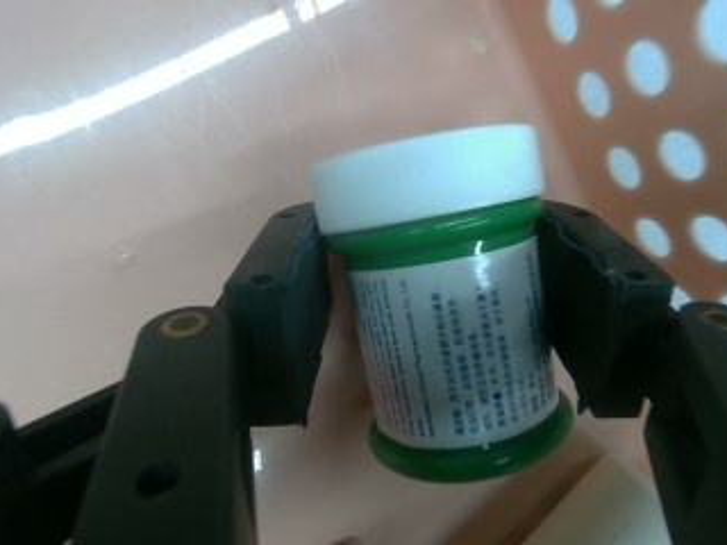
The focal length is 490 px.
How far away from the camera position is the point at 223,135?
10.5 cm

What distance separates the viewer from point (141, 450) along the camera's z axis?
52 mm

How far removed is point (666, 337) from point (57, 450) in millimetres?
86

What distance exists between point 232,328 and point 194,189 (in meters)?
0.045

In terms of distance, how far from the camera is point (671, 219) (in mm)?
85

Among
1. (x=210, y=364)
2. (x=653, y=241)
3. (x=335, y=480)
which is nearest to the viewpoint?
(x=210, y=364)

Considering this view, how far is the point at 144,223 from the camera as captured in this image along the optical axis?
0.107 m

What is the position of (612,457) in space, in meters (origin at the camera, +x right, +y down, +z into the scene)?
(0.057, 0.042, 0.108)

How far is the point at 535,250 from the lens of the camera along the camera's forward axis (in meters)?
0.085

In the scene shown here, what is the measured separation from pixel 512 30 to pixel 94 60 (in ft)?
0.282

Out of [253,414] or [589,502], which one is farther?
[589,502]

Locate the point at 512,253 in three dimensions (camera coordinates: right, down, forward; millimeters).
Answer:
(25, -3, 80)

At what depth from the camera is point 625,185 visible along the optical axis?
0.301ft

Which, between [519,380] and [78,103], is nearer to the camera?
[519,380]

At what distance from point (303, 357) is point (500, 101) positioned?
71 millimetres

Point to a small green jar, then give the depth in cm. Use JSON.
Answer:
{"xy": [446, 296], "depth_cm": 7.9}

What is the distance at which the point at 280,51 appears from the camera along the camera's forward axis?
10.4 cm

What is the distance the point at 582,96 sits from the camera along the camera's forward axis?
0.300ft
